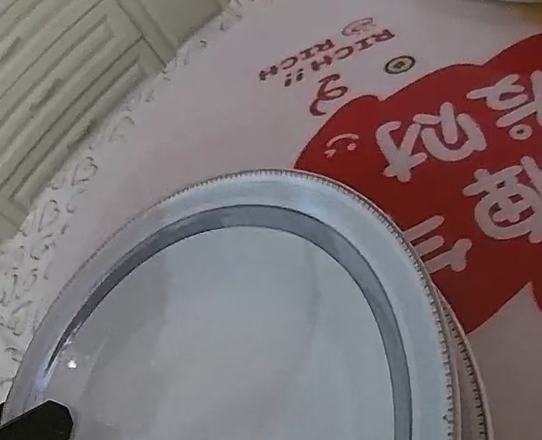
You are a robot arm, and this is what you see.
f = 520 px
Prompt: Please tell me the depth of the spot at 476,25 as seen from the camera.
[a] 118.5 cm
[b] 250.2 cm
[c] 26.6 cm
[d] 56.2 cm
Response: c

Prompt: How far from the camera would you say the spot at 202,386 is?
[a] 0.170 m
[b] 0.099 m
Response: a

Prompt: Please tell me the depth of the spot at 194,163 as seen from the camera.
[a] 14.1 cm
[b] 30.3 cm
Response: b

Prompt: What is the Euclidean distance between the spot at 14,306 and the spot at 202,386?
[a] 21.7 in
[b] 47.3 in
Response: b

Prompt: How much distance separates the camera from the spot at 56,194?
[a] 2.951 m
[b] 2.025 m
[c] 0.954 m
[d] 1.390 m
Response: d

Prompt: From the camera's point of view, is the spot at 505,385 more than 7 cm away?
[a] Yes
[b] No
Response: a

